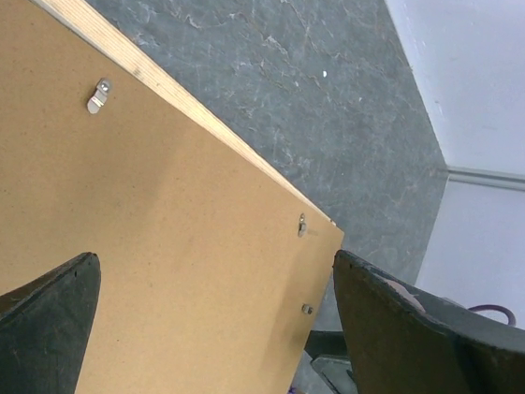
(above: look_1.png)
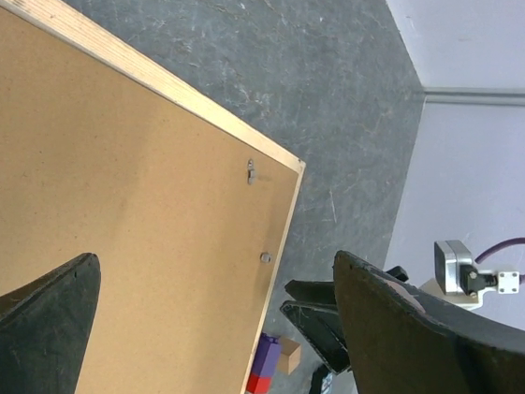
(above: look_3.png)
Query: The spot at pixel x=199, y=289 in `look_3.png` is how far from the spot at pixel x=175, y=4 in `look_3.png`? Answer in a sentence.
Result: The spot at pixel x=175, y=4 in `look_3.png` and the spot at pixel x=199, y=289 in `look_3.png` sit about 22.8 centimetres from each other.
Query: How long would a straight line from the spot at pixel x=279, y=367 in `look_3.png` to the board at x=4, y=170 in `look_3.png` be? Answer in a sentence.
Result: The distance of the spot at pixel x=279, y=367 in `look_3.png` from the board at x=4, y=170 in `look_3.png` is about 41.2 centimetres.
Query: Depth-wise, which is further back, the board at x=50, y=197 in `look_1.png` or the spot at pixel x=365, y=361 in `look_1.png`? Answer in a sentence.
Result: Comparing how far the board at x=50, y=197 in `look_1.png` and the spot at pixel x=365, y=361 in `look_1.png` are from the camera, the farther is the board at x=50, y=197 in `look_1.png`.
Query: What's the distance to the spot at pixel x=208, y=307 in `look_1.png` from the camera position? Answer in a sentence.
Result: The spot at pixel x=208, y=307 in `look_1.png` appears at a camera distance of 33.1 centimetres.
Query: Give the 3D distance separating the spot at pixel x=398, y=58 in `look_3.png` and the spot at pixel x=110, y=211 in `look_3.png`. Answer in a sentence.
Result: Measured in 3D, the distance from the spot at pixel x=398, y=58 in `look_3.png` to the spot at pixel x=110, y=211 in `look_3.png` is 62.6 centimetres.
